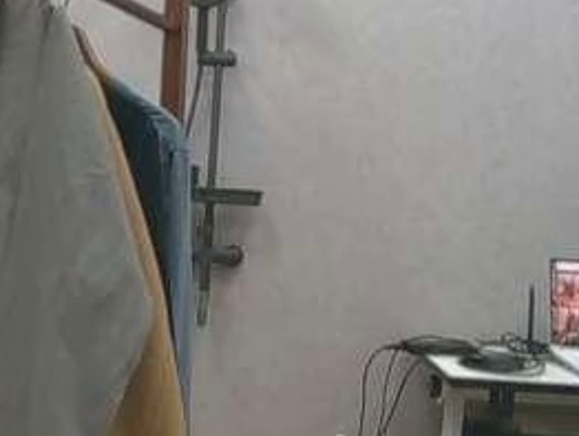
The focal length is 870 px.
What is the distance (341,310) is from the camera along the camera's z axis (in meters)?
2.455

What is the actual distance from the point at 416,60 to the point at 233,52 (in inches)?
19.67

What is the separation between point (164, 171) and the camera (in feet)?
3.310

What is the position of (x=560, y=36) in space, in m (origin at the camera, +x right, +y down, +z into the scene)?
(0.723, -0.483, 2.481)

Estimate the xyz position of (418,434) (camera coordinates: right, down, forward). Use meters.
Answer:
(0.357, 0.605, 2.430)

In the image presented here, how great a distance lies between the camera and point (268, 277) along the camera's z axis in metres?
2.443

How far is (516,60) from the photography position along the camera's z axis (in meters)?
2.475

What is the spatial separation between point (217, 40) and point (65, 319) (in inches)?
67.93

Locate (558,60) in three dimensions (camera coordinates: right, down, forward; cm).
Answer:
(71.8, -41.9, 248.2)

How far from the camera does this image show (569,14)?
248.1 cm

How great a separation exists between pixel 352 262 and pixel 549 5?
2.841 ft

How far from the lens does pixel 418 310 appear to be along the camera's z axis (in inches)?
97.14

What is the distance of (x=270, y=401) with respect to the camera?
2.447 m

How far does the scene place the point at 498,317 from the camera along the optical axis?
2.481m

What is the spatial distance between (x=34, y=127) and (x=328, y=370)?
5.844ft

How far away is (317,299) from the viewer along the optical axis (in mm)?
2452
